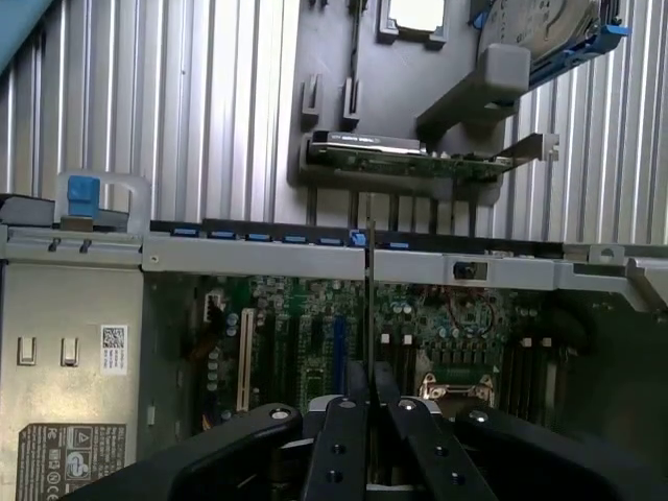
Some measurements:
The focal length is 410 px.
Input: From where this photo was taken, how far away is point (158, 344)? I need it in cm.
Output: 24.4 centimeters
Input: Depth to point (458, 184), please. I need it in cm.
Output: 39.8 centimeters
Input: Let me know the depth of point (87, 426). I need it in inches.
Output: 8.2 inches
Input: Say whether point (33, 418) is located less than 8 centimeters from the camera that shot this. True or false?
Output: False
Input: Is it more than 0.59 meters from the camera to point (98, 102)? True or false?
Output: False
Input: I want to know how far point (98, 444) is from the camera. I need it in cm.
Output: 20.9 centimeters
